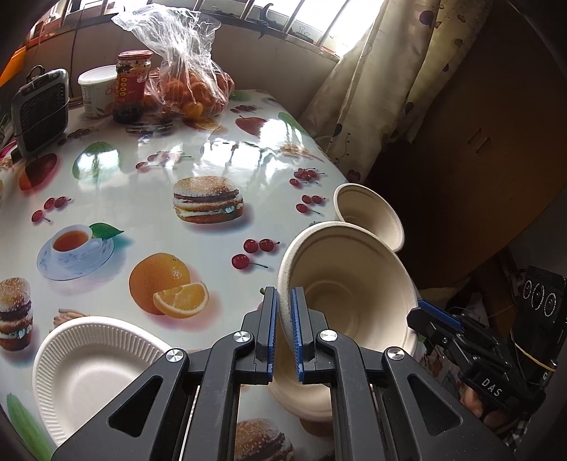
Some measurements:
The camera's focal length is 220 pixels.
Question: Need depth of the spot at pixel (x=258, y=314) from the camera. Reply in plain English.
Answer: The depth of the spot at pixel (x=258, y=314) is 9.5 cm.

Question: The spot at pixel (x=317, y=207) or the spot at pixel (x=190, y=269): which one is nearer the camera? Reply in plain English.
Answer: Weighing the spot at pixel (x=317, y=207) against the spot at pixel (x=190, y=269) for camera distance, the nearer is the spot at pixel (x=190, y=269).

Question: How far back from the lens is the spot at pixel (x=107, y=138)? Reply in plain English.
Answer: In camera coordinates, the spot at pixel (x=107, y=138) has a depth of 24.4 cm.

Question: depth from camera for the spot at pixel (x=277, y=253)
Reply in plain English.
Answer: Along the camera's viewing axis, the spot at pixel (x=277, y=253) is 26.5 cm out.

